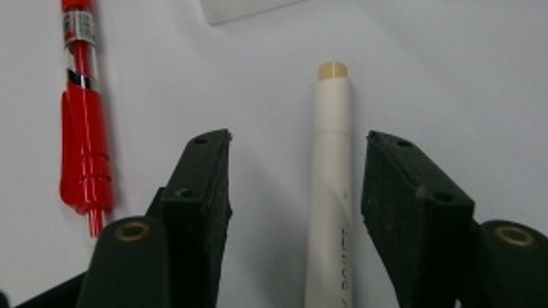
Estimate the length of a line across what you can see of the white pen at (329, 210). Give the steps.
Physical size ≈ 1.3 cm
Endpoints: (310, 210), (352, 210)
Size in the image = 352 − 310 = 42 px
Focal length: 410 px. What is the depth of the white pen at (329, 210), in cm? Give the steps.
Distance from the camera = focal length × physical size ÷ size in the image = 410 × 1.3 ÷ 42 = 12.7 cm
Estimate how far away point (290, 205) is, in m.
0.132
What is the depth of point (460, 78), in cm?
15.0
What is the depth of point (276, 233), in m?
0.129
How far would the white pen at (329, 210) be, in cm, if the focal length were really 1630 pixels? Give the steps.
Distance from the camera = focal length × physical size ÷ size in the image = 1630 × 1.3 ÷ 42 = 50.5 cm
